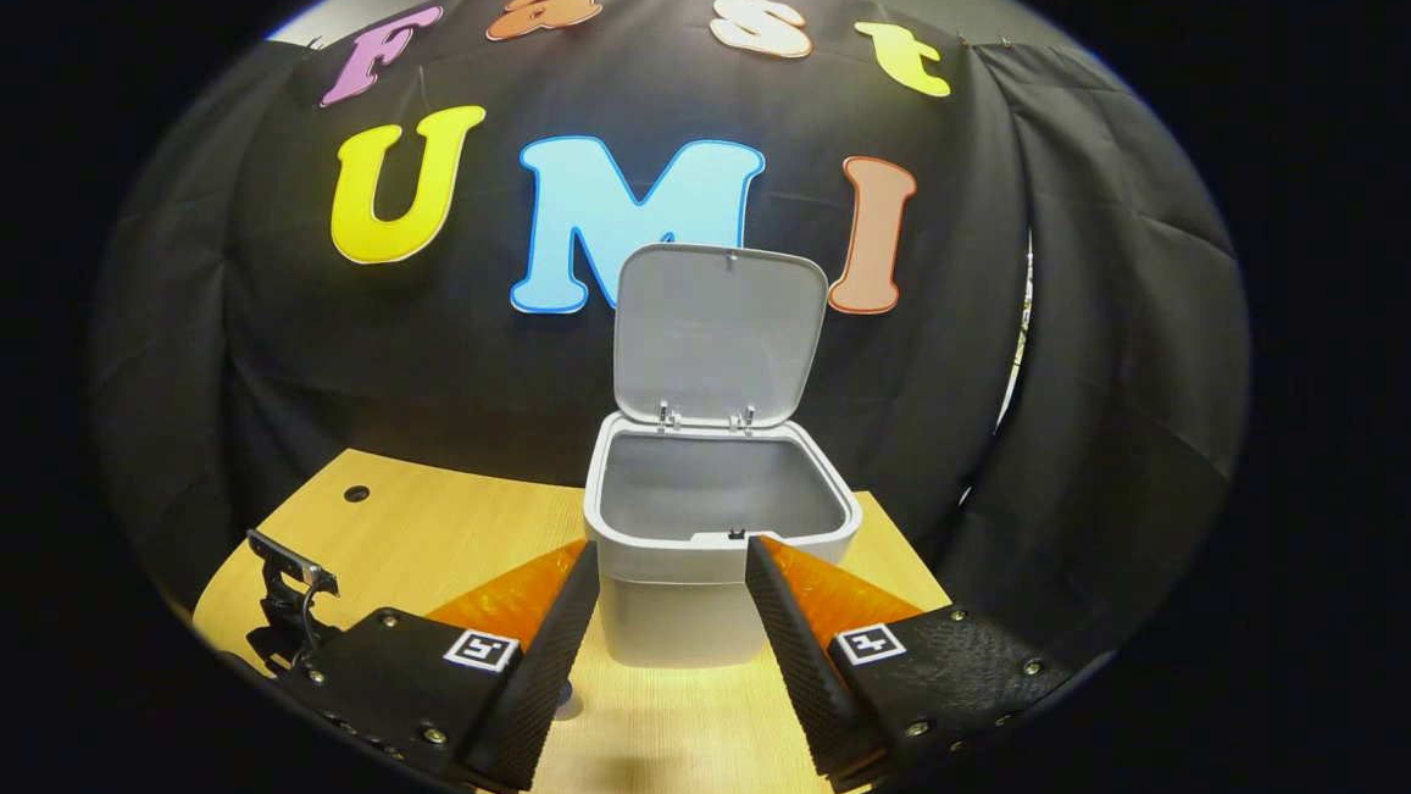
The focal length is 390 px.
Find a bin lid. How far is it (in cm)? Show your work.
Position in the image: (720, 307)
Opposite edges: (617, 328), (816, 343)
Apparent size = sqrt((816 - 617)^2 + (343 - 328)^2) = 200 px
True size ≈ 18.6 cm
Distance from the camera = focal length * true size / apparent size = 390 * 18.6 / 200 = 36.3 cm
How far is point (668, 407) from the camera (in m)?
0.385
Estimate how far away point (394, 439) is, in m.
0.610
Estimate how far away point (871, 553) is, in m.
0.516
